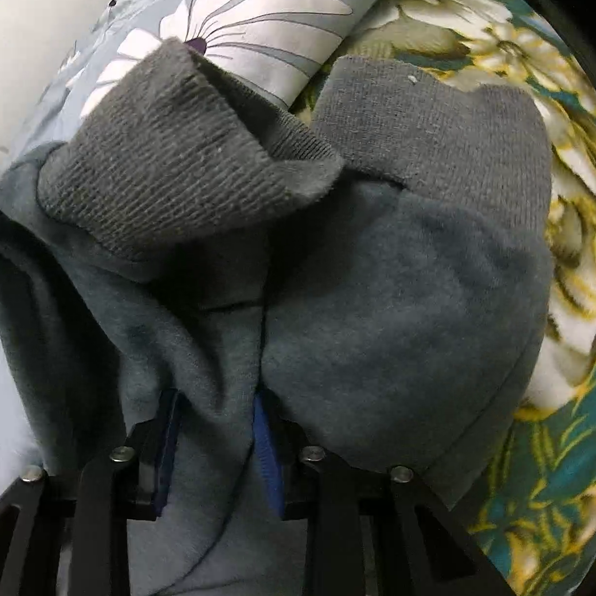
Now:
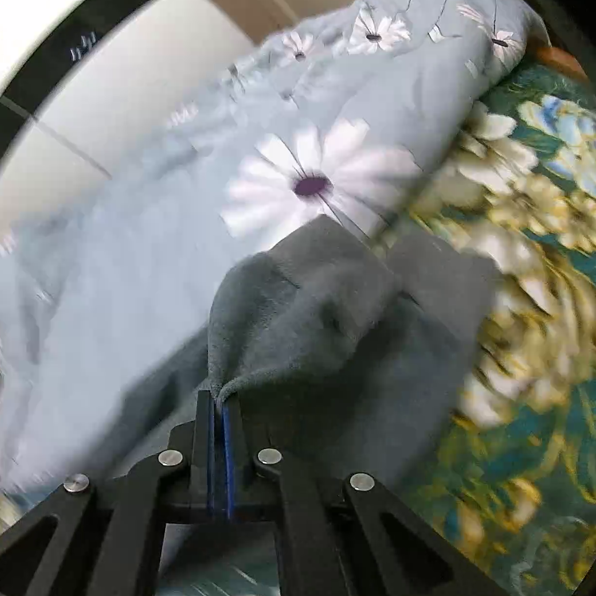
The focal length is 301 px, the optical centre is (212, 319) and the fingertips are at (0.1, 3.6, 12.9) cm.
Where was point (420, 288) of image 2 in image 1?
[397, 155]
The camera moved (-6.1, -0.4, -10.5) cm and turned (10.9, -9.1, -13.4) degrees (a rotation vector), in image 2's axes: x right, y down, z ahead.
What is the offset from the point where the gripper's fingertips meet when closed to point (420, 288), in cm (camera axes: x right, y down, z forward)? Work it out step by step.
Same point in image 1: (397, 155)
Lens distortion: too large to triangulate
Depth by eye ≈ 17.4 cm
Right of the camera ≈ 14.7 cm
Down from the camera ≈ -2.2 cm
Offset = (right, down, depth) - fingertips = (14.7, -2.2, 17.4) - (0.1, 3.6, 12.9) = (14.6, -5.8, 4.5) cm
Between the fingers? no
